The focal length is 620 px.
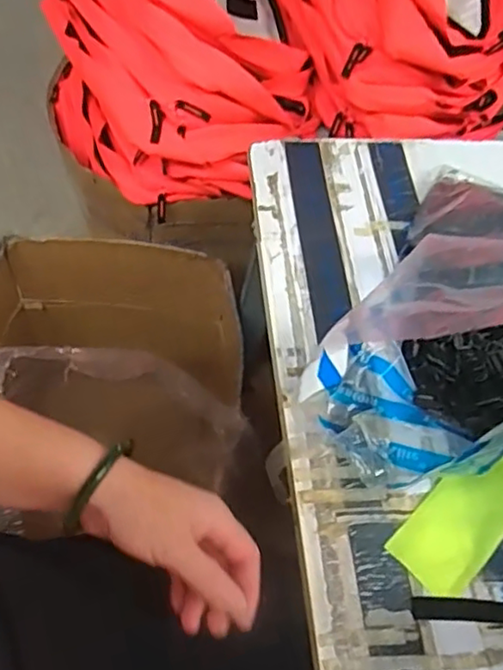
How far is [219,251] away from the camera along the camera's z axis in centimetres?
105.3

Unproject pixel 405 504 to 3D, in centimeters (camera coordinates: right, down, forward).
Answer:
(11.7, 13.0, 50.3)

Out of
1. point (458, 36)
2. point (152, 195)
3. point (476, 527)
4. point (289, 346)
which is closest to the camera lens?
point (476, 527)

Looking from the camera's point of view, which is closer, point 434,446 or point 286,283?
point 434,446

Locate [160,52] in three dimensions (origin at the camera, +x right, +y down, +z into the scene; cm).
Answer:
(-11.3, -34.7, 74.2)

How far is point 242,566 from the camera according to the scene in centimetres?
41.8

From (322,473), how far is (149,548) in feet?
0.565

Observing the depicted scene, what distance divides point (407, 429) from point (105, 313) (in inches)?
29.27

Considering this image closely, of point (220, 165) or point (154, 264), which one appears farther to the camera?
point (154, 264)

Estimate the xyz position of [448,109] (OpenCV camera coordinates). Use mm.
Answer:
(272, -319, 895)

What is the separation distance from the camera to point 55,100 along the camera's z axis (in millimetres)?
1086

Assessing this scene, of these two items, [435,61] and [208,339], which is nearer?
[435,61]

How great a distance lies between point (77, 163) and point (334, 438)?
0.731m

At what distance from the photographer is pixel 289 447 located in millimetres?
510

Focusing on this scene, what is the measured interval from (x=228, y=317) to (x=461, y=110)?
19.45 inches

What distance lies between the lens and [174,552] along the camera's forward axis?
38.0cm

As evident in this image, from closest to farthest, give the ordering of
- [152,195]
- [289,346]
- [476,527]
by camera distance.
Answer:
[476,527], [289,346], [152,195]

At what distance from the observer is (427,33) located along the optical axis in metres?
0.809

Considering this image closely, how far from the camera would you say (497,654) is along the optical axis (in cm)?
46.1

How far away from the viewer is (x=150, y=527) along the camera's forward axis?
0.380 meters

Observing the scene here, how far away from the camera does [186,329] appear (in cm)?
115.8

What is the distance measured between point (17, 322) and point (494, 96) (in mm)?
876

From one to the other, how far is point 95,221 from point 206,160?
329 mm
